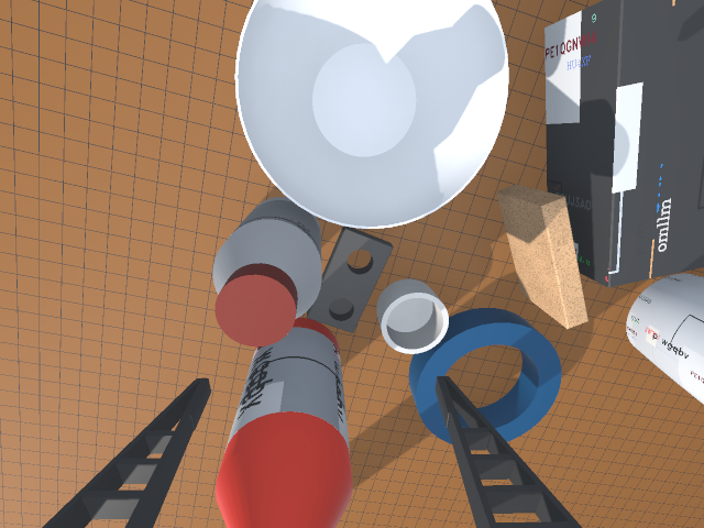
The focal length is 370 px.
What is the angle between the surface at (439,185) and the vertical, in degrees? 32 degrees
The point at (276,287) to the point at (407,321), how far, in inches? 6 inches
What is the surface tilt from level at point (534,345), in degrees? 0 degrees
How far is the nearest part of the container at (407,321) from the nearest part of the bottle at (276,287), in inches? 2 inches
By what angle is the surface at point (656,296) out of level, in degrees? 83 degrees
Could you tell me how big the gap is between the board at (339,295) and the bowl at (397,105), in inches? 1 inch
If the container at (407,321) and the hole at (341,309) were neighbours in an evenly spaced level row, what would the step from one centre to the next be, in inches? 2 inches
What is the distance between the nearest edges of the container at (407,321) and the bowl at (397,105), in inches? 2 inches
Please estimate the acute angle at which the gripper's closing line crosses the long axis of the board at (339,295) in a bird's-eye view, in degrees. 67 degrees
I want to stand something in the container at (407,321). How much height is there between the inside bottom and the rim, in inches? 1 inch
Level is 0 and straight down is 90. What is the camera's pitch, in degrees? 70 degrees
